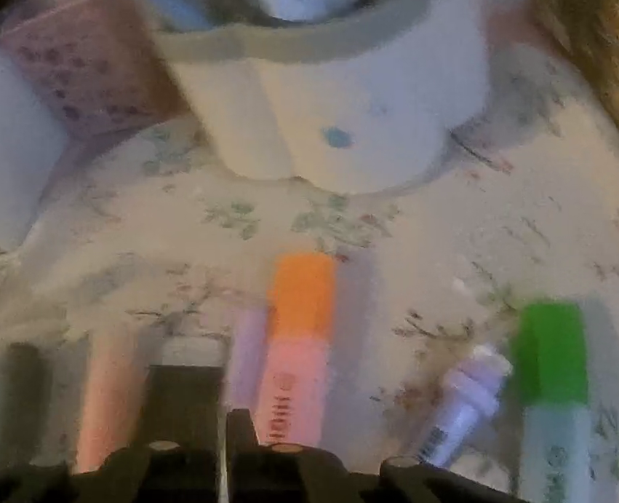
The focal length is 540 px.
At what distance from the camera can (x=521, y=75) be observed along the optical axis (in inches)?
9.72

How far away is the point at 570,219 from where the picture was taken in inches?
8.16

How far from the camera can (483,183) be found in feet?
0.752

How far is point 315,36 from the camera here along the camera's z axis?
173 mm

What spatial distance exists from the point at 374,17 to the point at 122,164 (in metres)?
0.169

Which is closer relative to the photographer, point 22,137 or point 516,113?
point 516,113

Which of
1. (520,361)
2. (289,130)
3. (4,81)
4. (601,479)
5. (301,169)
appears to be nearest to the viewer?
(601,479)

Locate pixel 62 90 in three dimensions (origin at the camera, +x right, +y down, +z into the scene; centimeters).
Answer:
(-14.9, -10.3, 30.2)

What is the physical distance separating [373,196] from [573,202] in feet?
0.293

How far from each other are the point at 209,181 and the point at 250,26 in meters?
0.107

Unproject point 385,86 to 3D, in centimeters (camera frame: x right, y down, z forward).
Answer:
(2.9, -6.0, 19.2)

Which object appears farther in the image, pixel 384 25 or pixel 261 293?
pixel 261 293

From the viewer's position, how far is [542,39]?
277 millimetres

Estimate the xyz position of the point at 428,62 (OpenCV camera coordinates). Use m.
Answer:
(0.047, -0.072, 0.195)

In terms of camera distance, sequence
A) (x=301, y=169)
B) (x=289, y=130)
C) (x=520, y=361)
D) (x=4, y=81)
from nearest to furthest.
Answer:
(x=520, y=361), (x=289, y=130), (x=301, y=169), (x=4, y=81)

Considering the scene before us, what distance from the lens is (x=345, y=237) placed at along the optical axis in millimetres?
231

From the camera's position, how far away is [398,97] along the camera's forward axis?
7.80 inches

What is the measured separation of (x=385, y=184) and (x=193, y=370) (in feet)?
0.364

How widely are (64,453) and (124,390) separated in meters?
0.038

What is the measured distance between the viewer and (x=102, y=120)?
1.061 feet

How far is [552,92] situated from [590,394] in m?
0.142

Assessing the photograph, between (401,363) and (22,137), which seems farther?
(22,137)

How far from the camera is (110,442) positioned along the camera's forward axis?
0.650ft
